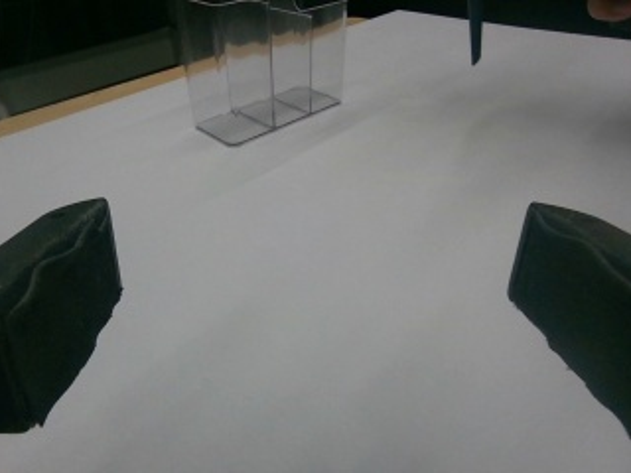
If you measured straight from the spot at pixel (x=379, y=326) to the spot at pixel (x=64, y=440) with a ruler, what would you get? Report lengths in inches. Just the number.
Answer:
5.3
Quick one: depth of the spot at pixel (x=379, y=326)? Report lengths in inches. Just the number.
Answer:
7.6
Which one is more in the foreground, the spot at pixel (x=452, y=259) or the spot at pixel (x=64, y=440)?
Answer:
spot at pixel (x=64, y=440)
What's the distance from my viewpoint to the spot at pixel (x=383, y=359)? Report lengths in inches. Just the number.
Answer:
7.1
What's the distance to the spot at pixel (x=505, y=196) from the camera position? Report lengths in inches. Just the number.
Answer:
11.0
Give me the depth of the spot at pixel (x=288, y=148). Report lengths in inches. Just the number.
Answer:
12.9
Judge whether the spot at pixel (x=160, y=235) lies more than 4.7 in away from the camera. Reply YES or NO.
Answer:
YES
